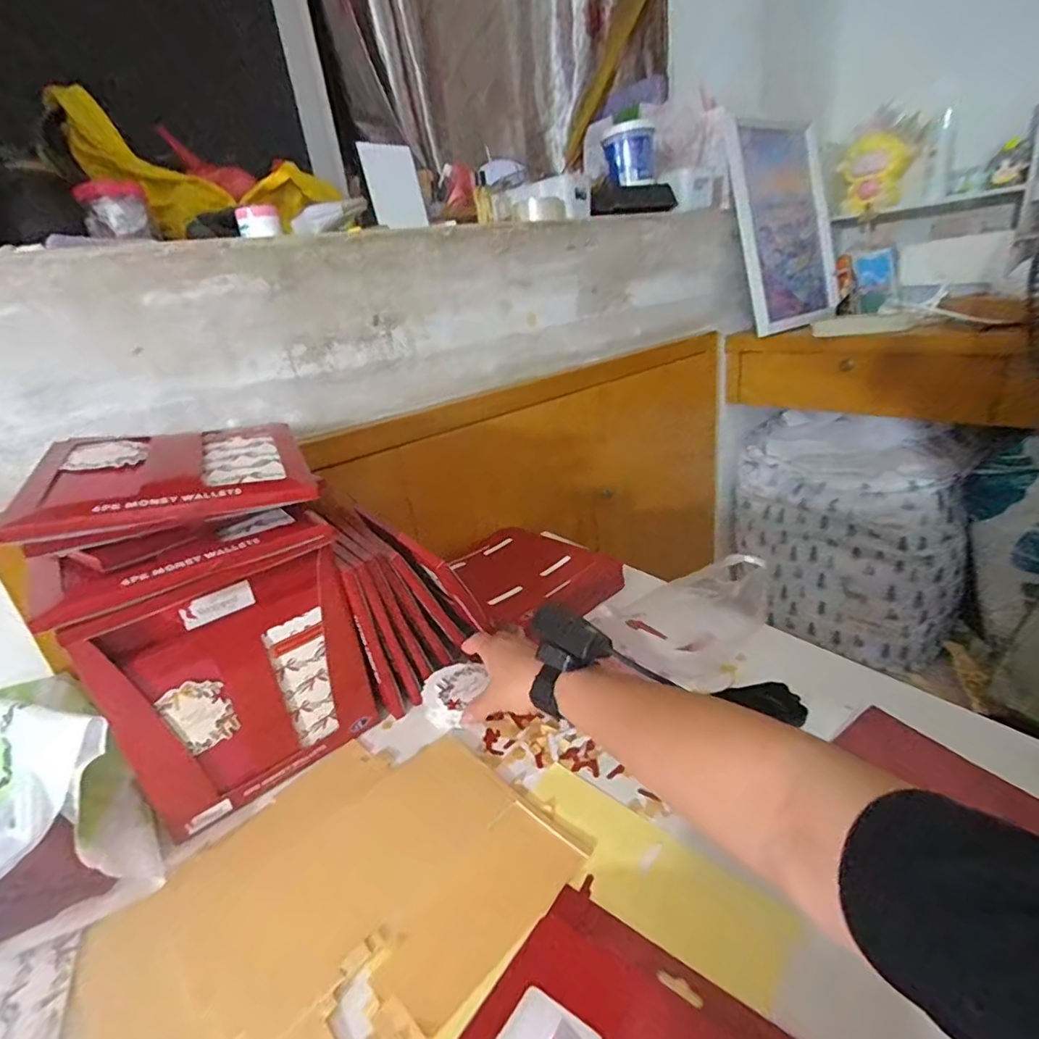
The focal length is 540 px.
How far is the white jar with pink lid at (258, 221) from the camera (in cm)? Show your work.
Endpoints: (236, 221), (281, 221)
Real span ~ 6.4 cm
Span in the image = 281 - 236 = 45 px
Depth = focal length * real span / span in the image = 540 * 6.4 / 45 = 76.8 cm
